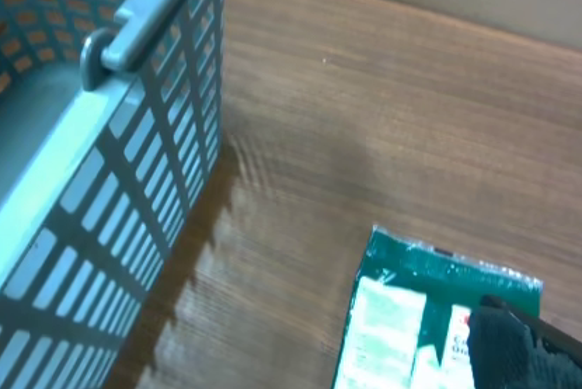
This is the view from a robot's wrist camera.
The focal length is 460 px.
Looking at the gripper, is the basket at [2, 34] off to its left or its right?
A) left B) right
A) left
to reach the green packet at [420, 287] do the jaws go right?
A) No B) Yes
B) Yes
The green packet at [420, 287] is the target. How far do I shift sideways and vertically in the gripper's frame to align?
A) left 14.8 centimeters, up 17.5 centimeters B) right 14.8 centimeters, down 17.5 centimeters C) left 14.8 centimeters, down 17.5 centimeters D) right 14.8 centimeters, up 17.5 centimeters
B) right 14.8 centimeters, down 17.5 centimeters
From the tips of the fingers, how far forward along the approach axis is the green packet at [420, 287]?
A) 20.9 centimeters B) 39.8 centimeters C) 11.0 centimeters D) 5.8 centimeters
A) 20.9 centimeters
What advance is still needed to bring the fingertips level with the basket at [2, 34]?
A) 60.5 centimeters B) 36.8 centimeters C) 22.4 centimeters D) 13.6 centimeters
B) 36.8 centimeters
